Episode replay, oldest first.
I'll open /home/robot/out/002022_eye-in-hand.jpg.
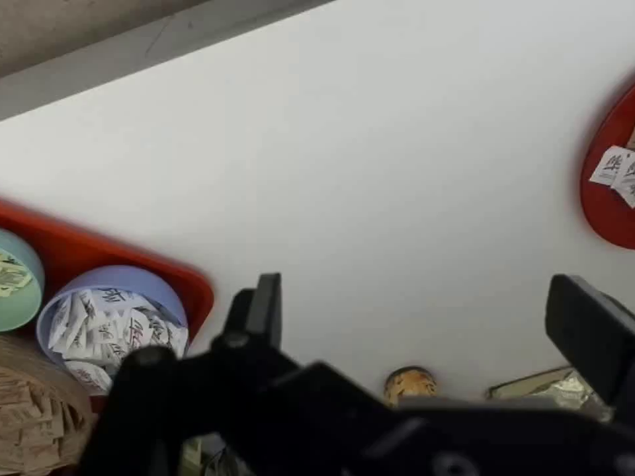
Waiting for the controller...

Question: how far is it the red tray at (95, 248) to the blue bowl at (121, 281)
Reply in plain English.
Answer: Measured in 3D, the distance from the red tray at (95, 248) to the blue bowl at (121, 281) is 2.8 inches.

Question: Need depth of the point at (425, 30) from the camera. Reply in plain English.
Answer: The camera is separated from the point at (425, 30) by 17.3 inches.

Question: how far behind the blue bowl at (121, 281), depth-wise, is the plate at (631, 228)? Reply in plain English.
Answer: The plate at (631, 228) is more remote from the camera than the blue bowl at (121, 281) by 4.1 inches.

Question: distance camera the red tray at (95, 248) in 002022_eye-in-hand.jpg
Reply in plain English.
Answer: Along the camera's viewing axis, the red tray at (95, 248) in 002022_eye-in-hand.jpg is 20.6 inches out.

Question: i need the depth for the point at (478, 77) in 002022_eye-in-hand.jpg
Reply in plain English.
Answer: The distance from the camera to the point at (478, 77) in 002022_eye-in-hand.jpg comes out to 18.4 inches.

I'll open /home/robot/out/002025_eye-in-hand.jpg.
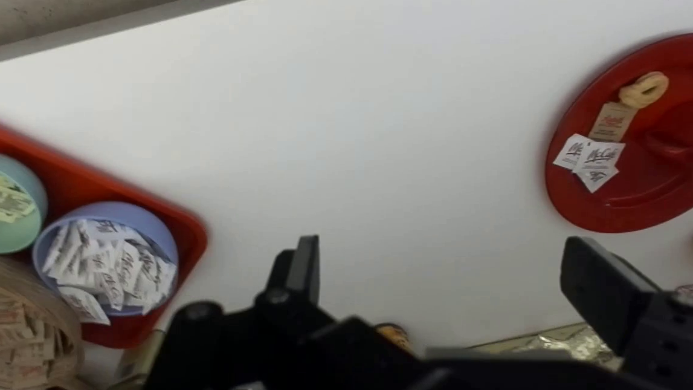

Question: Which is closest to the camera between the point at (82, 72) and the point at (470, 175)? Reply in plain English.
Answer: Depth-wise, of the point at (82, 72) and the point at (470, 175), the nearer is the point at (82, 72).

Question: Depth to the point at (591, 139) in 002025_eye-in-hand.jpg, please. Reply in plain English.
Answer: The camera depth at the point at (591, 139) in 002025_eye-in-hand.jpg is 20.9 inches.

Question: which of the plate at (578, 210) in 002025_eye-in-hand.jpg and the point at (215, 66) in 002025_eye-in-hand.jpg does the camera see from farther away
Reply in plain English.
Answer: Of the pair the plate at (578, 210) in 002025_eye-in-hand.jpg and the point at (215, 66) in 002025_eye-in-hand.jpg, the one farther out is the plate at (578, 210) in 002025_eye-in-hand.jpg.

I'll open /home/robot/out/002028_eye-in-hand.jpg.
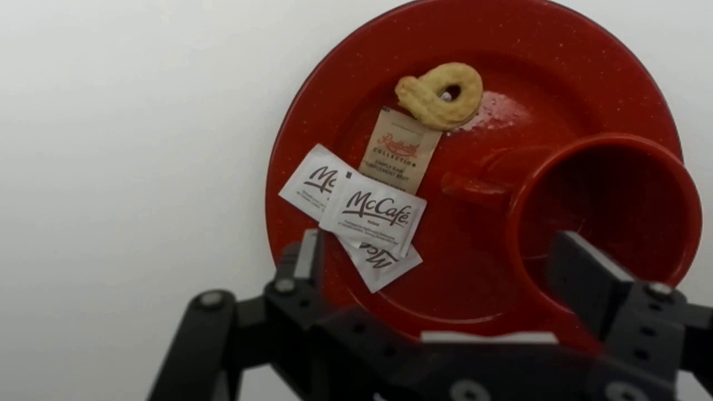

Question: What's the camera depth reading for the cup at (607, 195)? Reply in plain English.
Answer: The cup at (607, 195) appears at a camera distance of 10.3 inches.

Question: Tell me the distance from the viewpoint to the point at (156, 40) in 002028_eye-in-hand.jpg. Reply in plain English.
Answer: Looking through the camera, the point at (156, 40) in 002028_eye-in-hand.jpg is about 10.7 inches away.

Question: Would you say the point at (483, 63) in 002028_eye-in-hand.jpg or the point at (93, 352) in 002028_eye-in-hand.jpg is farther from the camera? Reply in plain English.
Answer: Seen from the camera, of the point at (483, 63) in 002028_eye-in-hand.jpg and the point at (93, 352) in 002028_eye-in-hand.jpg the further one is the point at (93, 352) in 002028_eye-in-hand.jpg.

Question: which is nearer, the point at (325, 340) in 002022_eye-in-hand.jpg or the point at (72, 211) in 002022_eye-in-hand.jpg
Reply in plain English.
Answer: Of the point at (325, 340) in 002022_eye-in-hand.jpg and the point at (72, 211) in 002022_eye-in-hand.jpg, the camera is closer to the point at (72, 211) in 002022_eye-in-hand.jpg.

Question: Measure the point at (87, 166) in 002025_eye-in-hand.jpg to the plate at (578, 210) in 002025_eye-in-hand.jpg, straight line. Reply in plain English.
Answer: Taking depth into account, the point at (87, 166) in 002025_eye-in-hand.jpg and the plate at (578, 210) in 002025_eye-in-hand.jpg are 24.1 inches apart.

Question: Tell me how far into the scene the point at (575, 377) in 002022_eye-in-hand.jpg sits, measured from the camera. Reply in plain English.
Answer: The point at (575, 377) in 002022_eye-in-hand.jpg has a depth from the camera of 29.0 inches.

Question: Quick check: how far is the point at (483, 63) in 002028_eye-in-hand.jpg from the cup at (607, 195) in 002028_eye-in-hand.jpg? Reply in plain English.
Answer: The point at (483, 63) in 002028_eye-in-hand.jpg and the cup at (607, 195) in 002028_eye-in-hand.jpg sit about 4.6 inches from each other.

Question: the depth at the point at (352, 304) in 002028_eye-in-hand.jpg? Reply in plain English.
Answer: Looking through the camera, the point at (352, 304) in 002028_eye-in-hand.jpg is about 11.3 inches away.

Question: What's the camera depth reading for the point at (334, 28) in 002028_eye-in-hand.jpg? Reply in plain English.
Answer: The point at (334, 28) in 002028_eye-in-hand.jpg sits 10.6 inches from the camera.

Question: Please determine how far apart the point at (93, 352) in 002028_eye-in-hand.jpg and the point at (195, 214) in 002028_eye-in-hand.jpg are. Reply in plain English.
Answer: As the crow flies, the point at (93, 352) in 002028_eye-in-hand.jpg to the point at (195, 214) in 002028_eye-in-hand.jpg is 5.3 inches.

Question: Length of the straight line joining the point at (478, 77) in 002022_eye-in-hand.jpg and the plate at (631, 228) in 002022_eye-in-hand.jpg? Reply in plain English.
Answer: The plate at (631, 228) in 002022_eye-in-hand.jpg lies at a distance from the point at (478, 77) in 002022_eye-in-hand.jpg of about 11.3 inches.

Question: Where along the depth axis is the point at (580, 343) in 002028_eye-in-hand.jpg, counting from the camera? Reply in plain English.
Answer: The z-distance from the camera to the point at (580, 343) in 002028_eye-in-hand.jpg is 11.5 inches.

